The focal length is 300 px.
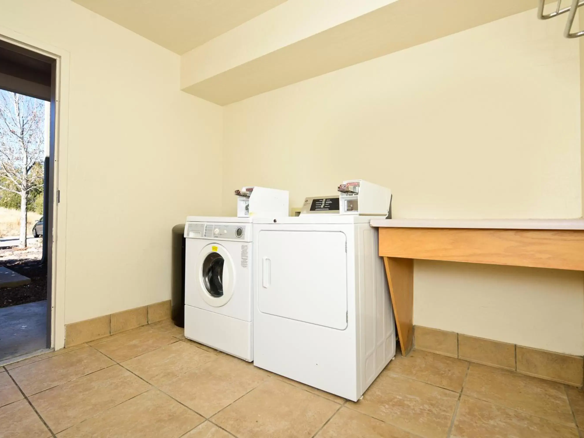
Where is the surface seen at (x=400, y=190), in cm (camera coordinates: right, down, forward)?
(81, -21, 218)

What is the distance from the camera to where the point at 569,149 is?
1.65m

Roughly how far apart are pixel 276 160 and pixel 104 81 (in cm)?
154

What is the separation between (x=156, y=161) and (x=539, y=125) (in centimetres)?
289

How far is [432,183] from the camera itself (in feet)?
6.77

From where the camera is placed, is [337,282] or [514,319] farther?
[514,319]

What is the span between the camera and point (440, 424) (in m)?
1.33

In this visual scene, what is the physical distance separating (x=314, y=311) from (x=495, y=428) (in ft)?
3.09

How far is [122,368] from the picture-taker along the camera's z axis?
6.11ft

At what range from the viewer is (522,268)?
1788mm

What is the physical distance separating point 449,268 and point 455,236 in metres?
0.67

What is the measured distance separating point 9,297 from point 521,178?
497 centimetres

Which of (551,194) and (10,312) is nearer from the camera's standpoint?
(551,194)

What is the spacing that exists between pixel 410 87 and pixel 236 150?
1834 millimetres

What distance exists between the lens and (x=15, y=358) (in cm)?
197

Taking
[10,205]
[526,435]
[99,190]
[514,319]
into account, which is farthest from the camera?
[10,205]

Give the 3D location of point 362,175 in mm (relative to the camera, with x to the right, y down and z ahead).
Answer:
(564, -353, 2371)

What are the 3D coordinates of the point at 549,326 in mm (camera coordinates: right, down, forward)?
(1502, 625, 1712)

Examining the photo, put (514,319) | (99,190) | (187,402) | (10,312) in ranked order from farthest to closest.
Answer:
(10,312)
(99,190)
(514,319)
(187,402)

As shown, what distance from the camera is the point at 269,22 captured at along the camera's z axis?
2.27 m

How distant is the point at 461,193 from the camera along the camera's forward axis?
196cm

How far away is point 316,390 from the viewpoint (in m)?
1.62

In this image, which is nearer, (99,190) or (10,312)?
(99,190)
